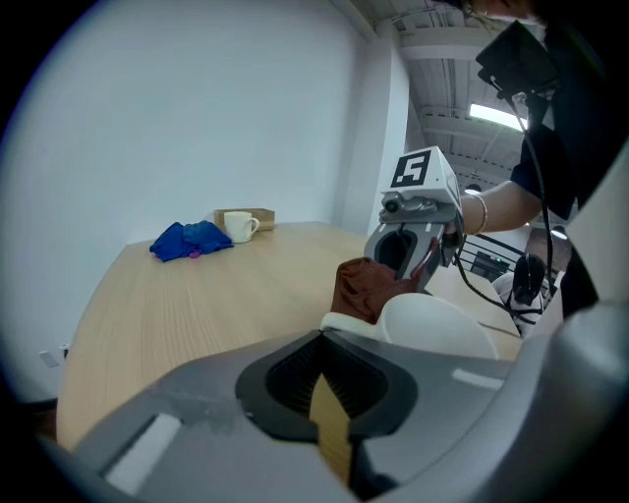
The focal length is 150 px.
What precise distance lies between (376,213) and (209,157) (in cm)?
100.4

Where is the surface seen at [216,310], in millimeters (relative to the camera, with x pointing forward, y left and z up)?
(180, 143, -82)

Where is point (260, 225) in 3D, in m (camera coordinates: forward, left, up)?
(0.527, 0.208, 0.104)

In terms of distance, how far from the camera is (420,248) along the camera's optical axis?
0.14 metres

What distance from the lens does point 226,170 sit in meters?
0.47

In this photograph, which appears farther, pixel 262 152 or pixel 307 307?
pixel 262 152

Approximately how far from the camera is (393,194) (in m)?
0.17

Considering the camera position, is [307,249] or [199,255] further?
[307,249]

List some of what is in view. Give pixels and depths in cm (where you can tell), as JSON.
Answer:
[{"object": "handle", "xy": [346, 321]}, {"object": "blue cloth", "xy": [190, 240], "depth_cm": 30.8}, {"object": "cardboard box", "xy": [266, 217], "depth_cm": 54.3}]

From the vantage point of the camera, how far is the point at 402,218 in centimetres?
17.1

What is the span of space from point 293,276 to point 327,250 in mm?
192

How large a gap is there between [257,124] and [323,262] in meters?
0.62

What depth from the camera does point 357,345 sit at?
0.08 meters

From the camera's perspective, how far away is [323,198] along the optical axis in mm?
887

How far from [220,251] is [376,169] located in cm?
100.4

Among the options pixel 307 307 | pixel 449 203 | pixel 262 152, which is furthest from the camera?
pixel 262 152

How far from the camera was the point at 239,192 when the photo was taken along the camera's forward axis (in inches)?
21.19

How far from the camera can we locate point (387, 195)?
6.86 inches
